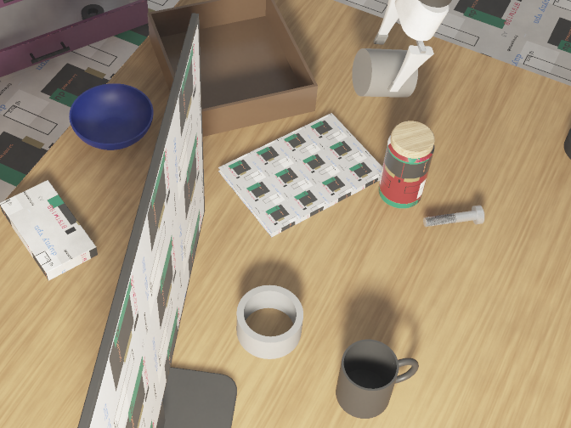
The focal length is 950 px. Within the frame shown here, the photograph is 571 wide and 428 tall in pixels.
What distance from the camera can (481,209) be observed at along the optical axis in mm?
1516

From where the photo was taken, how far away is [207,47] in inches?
68.76

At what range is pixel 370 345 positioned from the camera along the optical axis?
1306mm

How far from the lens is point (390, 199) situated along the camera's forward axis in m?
1.53

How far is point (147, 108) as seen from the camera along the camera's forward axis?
5.290 ft

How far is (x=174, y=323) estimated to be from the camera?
1.19 metres

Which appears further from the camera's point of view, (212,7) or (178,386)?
(212,7)

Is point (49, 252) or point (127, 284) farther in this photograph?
point (49, 252)

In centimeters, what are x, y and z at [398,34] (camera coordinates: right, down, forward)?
(21.5, -34.0, 179.7)

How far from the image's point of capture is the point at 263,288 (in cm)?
138.6

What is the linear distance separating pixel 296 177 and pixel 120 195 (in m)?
0.29

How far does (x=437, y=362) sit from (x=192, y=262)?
1.276ft

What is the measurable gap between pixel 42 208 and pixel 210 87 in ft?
1.27

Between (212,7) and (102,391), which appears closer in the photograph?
(102,391)

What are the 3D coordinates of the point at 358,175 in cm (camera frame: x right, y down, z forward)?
(12.2, -6.4, 157.2)

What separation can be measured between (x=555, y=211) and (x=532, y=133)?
0.17 m

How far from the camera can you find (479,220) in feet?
4.97

